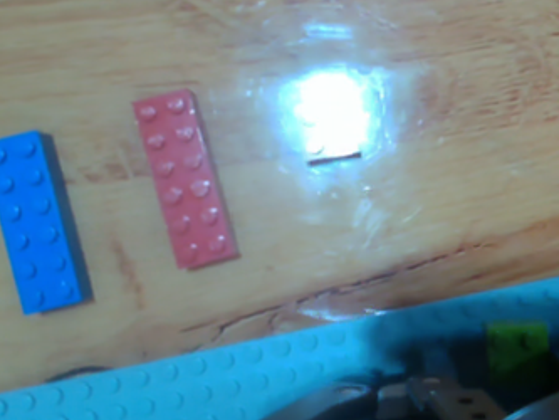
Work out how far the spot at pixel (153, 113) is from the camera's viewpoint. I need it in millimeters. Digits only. 214
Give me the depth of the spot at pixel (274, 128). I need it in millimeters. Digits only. 222
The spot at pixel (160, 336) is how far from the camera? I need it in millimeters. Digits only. 224
